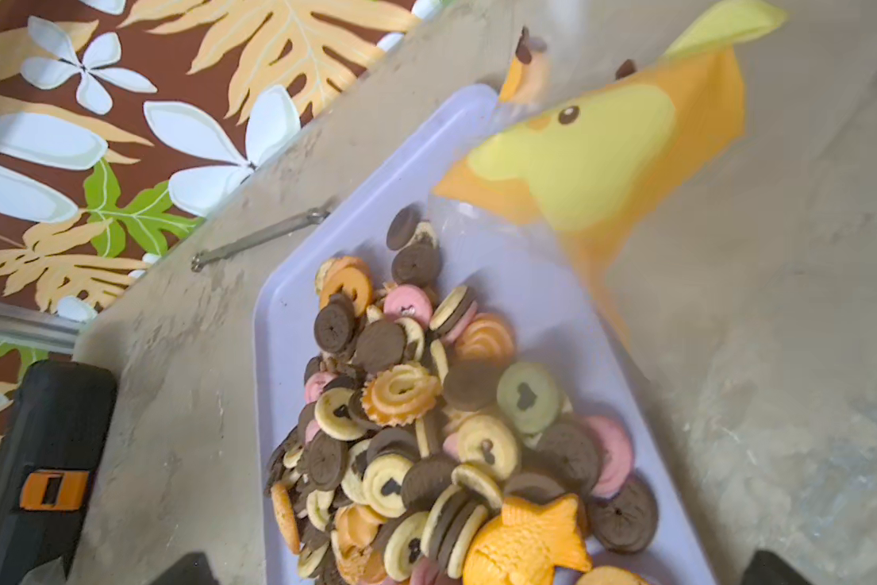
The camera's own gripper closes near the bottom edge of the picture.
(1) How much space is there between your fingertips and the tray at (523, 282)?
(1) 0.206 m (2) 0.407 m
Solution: (1) 0.206 m
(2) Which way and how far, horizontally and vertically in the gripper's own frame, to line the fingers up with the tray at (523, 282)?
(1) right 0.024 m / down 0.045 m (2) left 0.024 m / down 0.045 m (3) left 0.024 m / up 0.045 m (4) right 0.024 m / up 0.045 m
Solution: (1) right 0.024 m / down 0.045 m
